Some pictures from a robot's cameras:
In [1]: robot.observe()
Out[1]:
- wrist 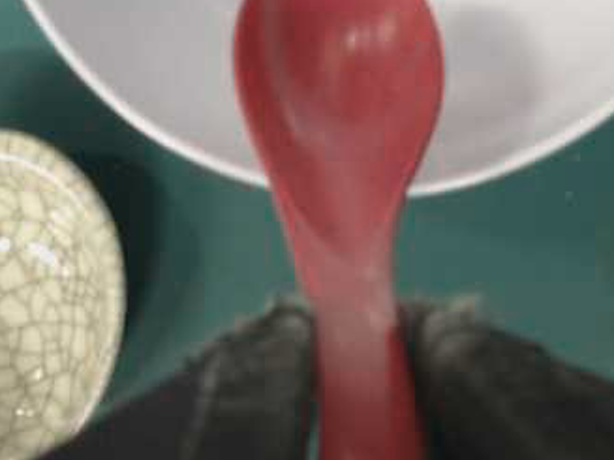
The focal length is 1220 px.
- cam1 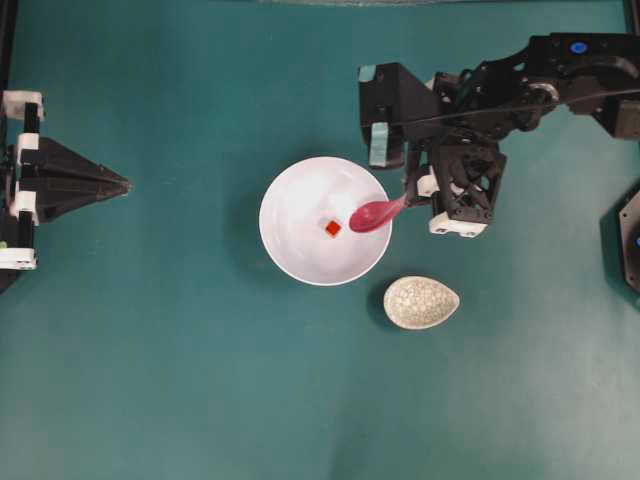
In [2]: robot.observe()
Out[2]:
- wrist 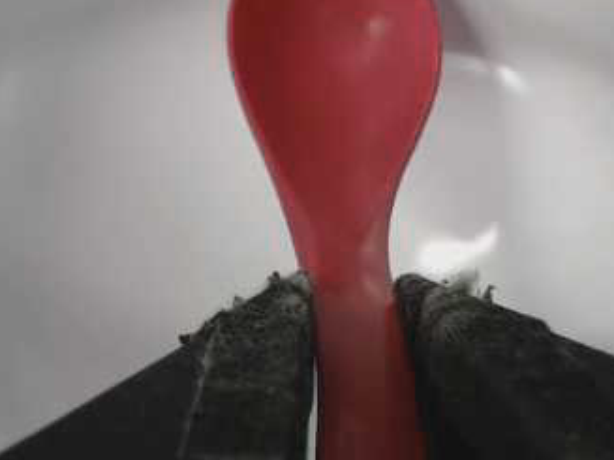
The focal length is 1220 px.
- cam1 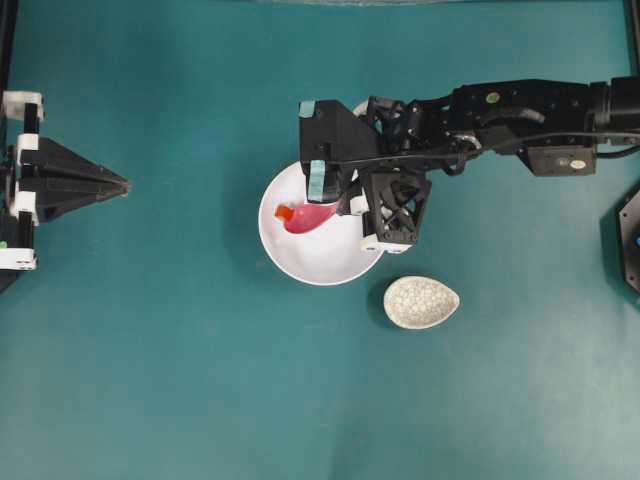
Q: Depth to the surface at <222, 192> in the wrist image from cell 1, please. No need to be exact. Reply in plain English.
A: Roughly 317mm from the viewpoint.
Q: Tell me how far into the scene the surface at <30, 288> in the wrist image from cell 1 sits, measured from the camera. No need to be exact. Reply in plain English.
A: The surface at <30, 288> in the wrist image from cell 1 sits about 321mm away.
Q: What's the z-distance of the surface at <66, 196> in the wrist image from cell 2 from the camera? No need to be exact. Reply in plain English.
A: It's about 249mm away.
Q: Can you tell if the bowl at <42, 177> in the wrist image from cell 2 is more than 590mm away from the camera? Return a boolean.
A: False
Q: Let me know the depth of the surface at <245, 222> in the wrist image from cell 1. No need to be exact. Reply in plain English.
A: Its depth is about 318mm.
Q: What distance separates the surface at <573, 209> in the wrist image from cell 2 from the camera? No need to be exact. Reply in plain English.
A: 239mm.
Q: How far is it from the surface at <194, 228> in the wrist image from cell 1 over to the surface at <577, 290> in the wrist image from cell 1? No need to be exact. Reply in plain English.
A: Best guess: 99mm.
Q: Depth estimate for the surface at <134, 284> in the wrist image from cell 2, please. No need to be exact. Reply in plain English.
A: 254mm or so.
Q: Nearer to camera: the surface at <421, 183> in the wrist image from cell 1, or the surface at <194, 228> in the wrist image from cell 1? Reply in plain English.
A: The surface at <421, 183> in the wrist image from cell 1 is closest.
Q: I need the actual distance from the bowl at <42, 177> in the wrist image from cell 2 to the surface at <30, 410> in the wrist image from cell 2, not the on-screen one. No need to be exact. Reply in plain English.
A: That's roughly 48mm.
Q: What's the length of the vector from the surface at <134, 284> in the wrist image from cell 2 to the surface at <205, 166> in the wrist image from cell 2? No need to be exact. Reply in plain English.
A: Just about 29mm.
